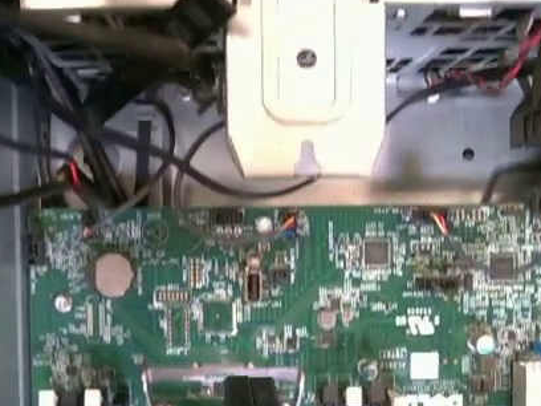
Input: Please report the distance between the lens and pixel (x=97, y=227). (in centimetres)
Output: 23.7 centimetres.
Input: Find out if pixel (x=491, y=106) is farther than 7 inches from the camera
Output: yes
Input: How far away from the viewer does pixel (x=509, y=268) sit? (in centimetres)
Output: 25.4 centimetres from the camera.
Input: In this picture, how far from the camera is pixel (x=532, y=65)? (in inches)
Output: About 8.9 inches from the camera.
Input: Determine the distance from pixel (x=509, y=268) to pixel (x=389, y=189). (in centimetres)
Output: I get 6.6 centimetres.
